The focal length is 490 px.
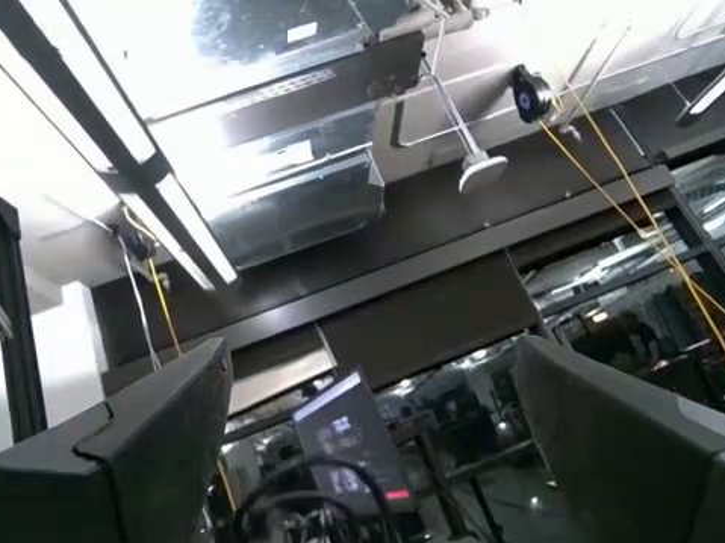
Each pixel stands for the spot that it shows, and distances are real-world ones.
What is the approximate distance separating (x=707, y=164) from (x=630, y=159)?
2.379 ft

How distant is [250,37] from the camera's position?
204.8 cm

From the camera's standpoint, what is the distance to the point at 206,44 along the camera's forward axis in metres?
2.002

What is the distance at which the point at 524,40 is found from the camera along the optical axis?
3164 mm

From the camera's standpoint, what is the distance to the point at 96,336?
12.002 feet

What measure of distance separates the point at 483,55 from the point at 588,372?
3.453 metres

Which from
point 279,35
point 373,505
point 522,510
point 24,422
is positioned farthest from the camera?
point 522,510

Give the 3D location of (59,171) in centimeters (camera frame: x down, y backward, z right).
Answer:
(-57.0, -267.3, -172.6)

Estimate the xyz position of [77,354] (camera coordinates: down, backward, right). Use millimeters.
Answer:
(607, -3431, -2077)

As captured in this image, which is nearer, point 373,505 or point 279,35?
point 373,505

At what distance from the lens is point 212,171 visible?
2.675 meters

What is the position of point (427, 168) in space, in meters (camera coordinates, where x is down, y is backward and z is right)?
(-0.863, -4.148, 0.540)

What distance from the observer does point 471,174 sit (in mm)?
3360

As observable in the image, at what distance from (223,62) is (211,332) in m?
2.191

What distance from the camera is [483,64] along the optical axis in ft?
10.608

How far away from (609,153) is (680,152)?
58.3cm

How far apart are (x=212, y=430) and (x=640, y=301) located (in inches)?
171.54

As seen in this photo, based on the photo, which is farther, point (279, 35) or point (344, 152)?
point (344, 152)

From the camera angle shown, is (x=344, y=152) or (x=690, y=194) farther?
(x=690, y=194)

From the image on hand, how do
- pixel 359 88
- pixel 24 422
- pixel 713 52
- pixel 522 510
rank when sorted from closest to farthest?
pixel 24 422
pixel 359 88
pixel 522 510
pixel 713 52

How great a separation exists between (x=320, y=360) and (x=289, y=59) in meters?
2.208

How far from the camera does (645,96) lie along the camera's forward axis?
4.380 metres

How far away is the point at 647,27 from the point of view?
11.370 ft
